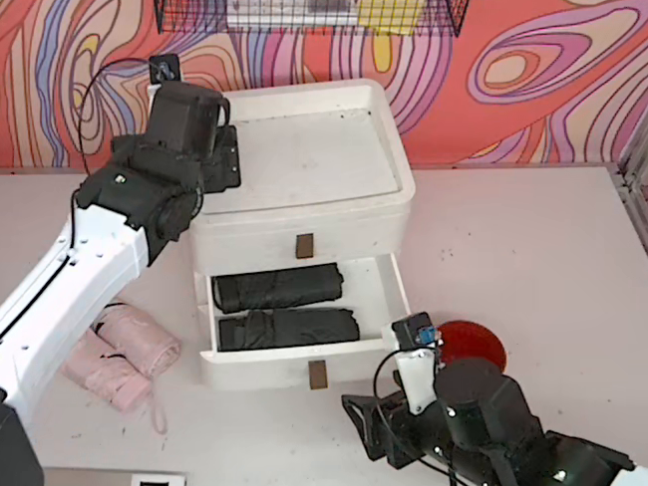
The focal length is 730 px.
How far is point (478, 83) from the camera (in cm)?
114.5
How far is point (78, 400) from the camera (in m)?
0.956
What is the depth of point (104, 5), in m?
1.039
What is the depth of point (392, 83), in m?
1.148
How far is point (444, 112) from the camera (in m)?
1.185
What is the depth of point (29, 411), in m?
0.493
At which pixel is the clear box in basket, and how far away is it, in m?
(298, 10), 0.828 m
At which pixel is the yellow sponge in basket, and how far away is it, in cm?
(397, 9), 92.6 cm
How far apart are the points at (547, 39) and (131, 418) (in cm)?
80.9
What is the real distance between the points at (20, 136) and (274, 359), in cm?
63.3
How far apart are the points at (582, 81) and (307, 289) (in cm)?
58.6
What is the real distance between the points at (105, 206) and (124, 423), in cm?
44.2
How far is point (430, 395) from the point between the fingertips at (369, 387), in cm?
10.4
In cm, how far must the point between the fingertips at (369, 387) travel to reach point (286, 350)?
10.5
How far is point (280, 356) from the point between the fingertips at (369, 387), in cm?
10.7
